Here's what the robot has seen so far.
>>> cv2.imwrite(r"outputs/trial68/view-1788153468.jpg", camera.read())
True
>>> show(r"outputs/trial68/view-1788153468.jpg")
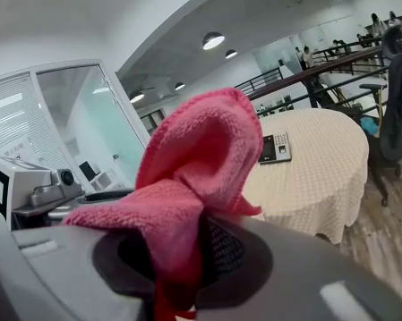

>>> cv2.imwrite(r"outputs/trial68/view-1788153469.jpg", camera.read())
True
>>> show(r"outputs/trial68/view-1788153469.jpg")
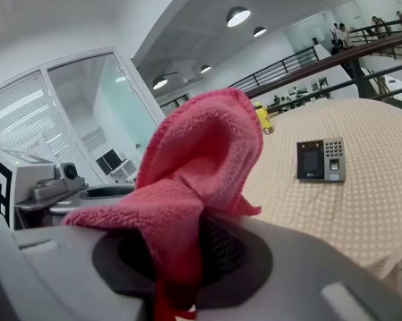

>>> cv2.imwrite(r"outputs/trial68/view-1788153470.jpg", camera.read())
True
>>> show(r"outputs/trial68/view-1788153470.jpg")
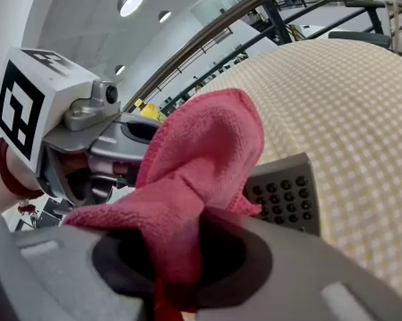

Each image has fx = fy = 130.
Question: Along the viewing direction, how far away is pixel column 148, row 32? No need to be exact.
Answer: 4.1 meters

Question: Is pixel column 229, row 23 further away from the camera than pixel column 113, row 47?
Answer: No

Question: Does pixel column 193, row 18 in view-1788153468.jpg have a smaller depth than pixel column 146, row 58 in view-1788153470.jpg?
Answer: Yes

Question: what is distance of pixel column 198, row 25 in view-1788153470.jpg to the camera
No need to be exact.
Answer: 4.5 meters

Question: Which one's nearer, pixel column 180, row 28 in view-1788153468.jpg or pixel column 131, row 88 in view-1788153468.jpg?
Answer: Pixel column 180, row 28 in view-1788153468.jpg

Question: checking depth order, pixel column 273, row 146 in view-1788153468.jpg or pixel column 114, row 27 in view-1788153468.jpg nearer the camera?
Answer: Pixel column 273, row 146 in view-1788153468.jpg

